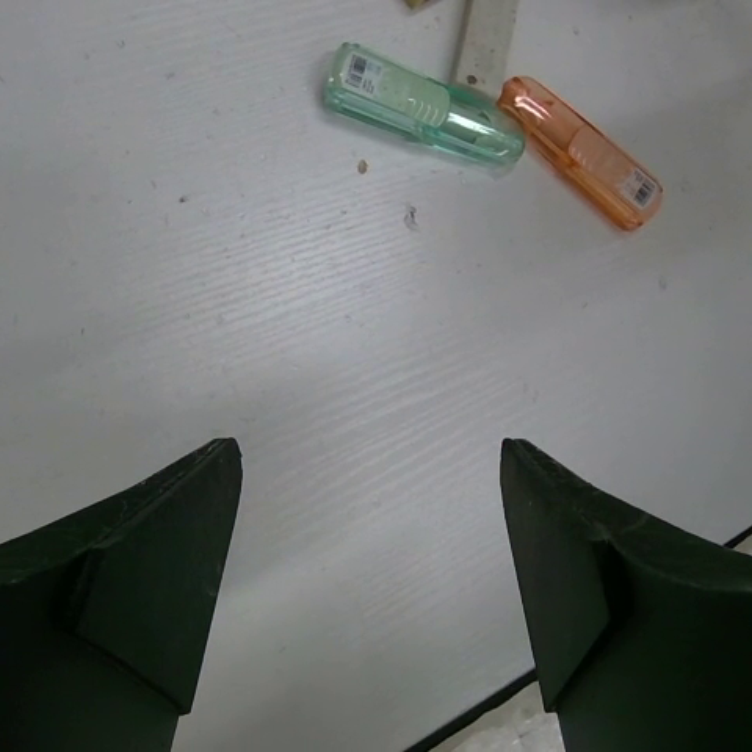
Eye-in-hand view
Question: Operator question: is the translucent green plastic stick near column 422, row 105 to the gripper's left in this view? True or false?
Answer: False.

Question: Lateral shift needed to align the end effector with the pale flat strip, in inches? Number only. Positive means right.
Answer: 1.9

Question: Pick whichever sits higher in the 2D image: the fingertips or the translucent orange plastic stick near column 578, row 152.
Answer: The translucent orange plastic stick near column 578, row 152.

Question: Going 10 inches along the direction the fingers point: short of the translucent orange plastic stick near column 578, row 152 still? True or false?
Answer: False.

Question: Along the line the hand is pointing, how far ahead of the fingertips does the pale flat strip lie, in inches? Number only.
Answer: 7.5

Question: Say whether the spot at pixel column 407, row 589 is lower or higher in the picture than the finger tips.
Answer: Lower.

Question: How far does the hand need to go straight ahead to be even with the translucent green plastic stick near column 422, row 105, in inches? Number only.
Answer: 6.1

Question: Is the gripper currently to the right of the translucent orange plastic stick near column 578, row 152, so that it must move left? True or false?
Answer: False.

